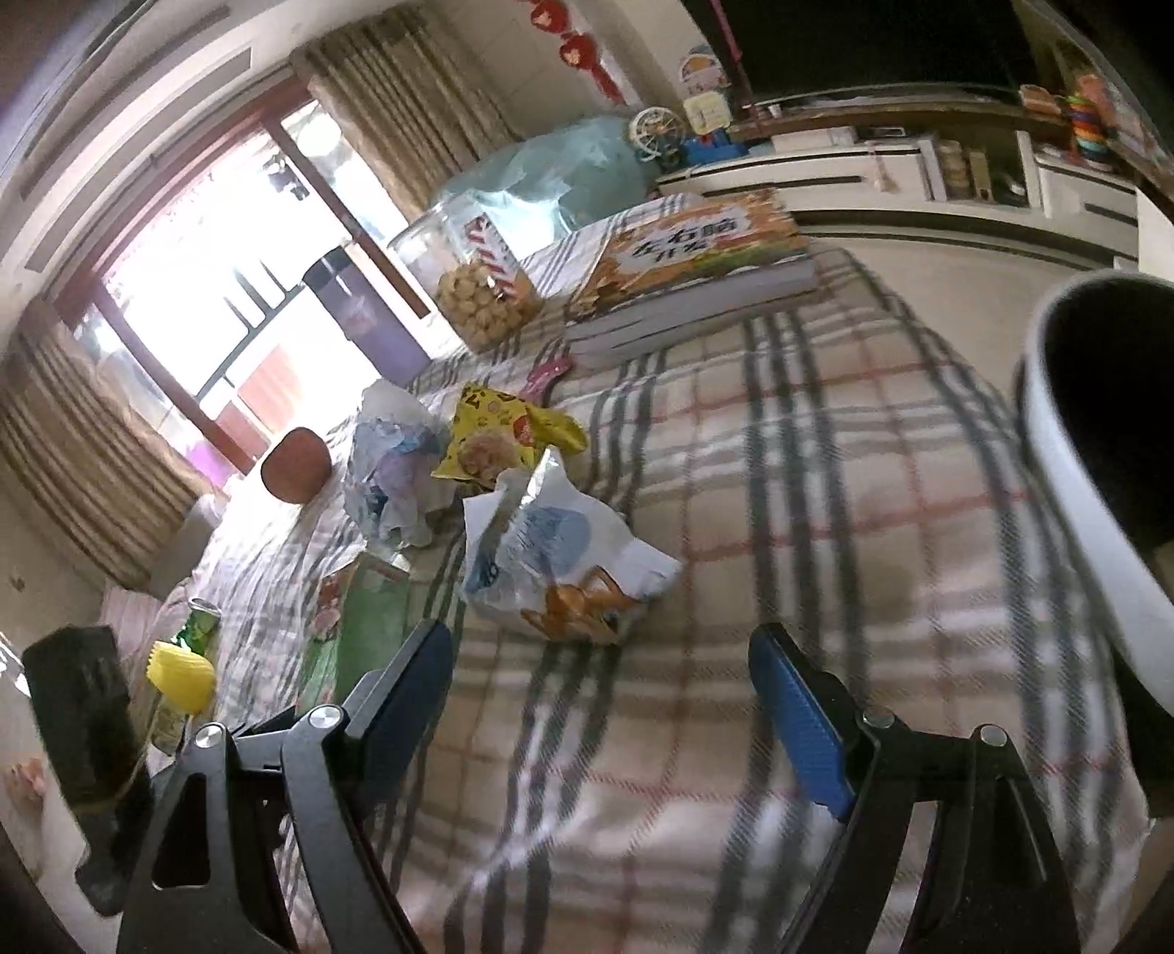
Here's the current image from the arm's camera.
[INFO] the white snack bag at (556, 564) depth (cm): 12.7
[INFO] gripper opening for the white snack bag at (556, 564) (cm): 6.5
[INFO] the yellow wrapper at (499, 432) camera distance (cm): 18.5
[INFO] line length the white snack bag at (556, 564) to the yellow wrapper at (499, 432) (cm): 8.0
